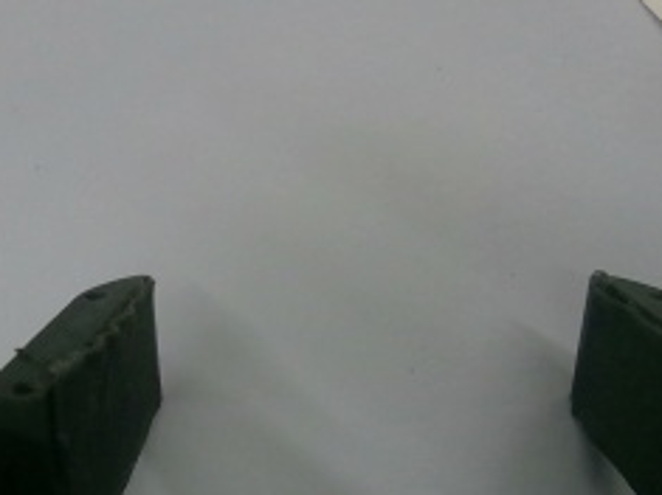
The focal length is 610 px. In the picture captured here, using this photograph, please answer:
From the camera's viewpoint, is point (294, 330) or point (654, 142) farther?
point (654, 142)

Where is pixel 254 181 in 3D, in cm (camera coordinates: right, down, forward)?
(-1.6, -1.4, 12.7)

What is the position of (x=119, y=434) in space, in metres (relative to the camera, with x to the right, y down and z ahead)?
(-0.027, 0.024, 0.077)

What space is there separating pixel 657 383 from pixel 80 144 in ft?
0.380

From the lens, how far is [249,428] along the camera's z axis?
10.4cm

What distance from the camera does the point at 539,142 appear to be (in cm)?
13.4

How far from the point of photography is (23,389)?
6.4 cm

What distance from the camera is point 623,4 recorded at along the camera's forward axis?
0.156m

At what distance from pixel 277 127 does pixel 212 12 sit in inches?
1.60

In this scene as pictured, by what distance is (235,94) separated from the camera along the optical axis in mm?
139

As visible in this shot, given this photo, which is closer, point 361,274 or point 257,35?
point 361,274

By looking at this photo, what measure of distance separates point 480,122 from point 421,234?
0.032 meters

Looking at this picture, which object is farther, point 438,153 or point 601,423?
point 438,153

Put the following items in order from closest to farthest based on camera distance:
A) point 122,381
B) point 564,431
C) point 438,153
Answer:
point 122,381, point 564,431, point 438,153

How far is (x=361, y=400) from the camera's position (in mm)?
107

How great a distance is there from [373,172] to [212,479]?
0.068 metres

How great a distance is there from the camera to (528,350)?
110 mm

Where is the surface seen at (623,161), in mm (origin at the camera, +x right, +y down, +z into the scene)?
(61, -18, 131)

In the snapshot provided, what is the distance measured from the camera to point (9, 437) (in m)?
0.062

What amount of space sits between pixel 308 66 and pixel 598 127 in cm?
6.6

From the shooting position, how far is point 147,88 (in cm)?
13.9

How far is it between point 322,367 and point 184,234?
0.039 meters

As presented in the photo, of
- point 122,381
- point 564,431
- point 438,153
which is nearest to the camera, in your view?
point 122,381
